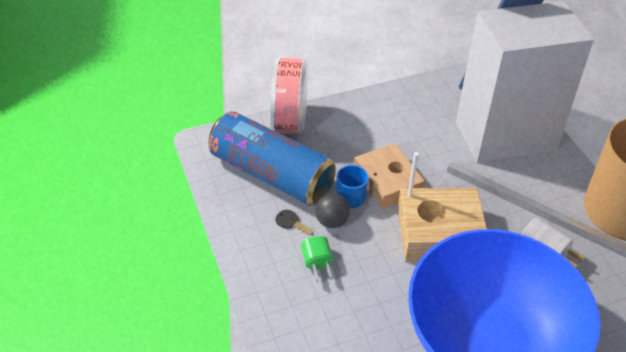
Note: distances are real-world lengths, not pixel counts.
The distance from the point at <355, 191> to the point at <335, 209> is 4 centimetres.
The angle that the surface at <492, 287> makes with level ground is 37 deg.
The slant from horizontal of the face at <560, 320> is 47 deg.
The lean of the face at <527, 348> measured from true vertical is 86 deg.
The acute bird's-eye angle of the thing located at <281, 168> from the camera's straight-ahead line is 57 deg.
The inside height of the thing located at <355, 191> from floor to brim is 3 centimetres.
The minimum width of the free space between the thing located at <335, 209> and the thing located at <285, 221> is 1 centimetre.
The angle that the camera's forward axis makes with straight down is 42 deg.
